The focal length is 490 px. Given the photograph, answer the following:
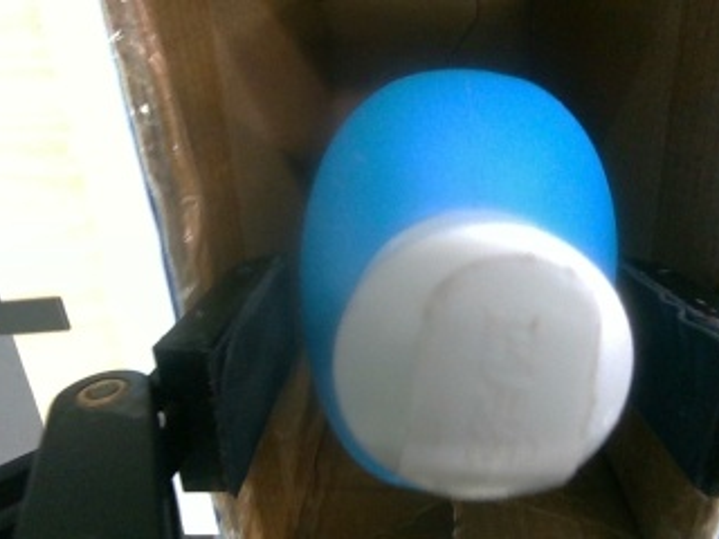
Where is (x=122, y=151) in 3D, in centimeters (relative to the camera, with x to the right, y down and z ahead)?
(-11.8, -5.9, 25.3)

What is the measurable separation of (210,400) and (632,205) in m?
0.089

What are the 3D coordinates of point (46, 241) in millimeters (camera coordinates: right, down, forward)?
(-174, -16, 285)

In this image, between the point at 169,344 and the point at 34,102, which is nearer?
the point at 169,344

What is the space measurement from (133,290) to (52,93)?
107mm

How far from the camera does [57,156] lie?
266mm

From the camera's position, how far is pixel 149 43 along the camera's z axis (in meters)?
0.075

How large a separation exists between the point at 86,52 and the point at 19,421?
1169 mm

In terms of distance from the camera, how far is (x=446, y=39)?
213 mm

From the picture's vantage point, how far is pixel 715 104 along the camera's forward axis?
0.277 feet

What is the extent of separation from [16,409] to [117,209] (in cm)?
111.3

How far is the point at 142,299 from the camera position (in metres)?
0.280

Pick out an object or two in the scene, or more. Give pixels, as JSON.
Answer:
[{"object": "white cap", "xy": [486, 360]}, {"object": "blue bottle", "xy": [452, 225]}]

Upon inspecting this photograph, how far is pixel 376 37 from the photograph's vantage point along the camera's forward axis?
21.7 cm

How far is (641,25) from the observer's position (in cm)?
10.9

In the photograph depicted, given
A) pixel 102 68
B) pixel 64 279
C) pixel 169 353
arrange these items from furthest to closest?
pixel 64 279 → pixel 102 68 → pixel 169 353

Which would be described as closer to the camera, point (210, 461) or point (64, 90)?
point (210, 461)

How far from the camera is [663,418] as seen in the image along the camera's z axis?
2.97 inches
